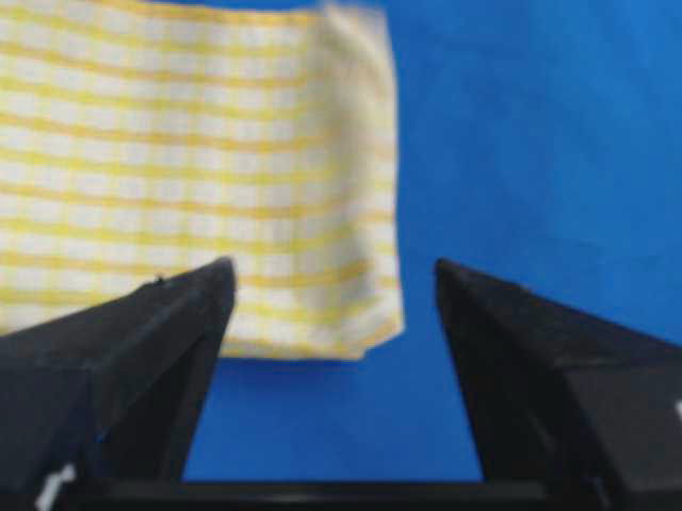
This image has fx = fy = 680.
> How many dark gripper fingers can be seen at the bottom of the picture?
Two
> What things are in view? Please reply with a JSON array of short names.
["striped cloth", "blue surface", "left gripper finger", "right gripper finger"]
> What's the distance to the spot at (431, 73) from the camera position?
approximately 0.280 meters
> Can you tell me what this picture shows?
A white and yellow striped cloth lies on a plain blue surface, with the two dark fingers of a gripper reaching in from the bottom.
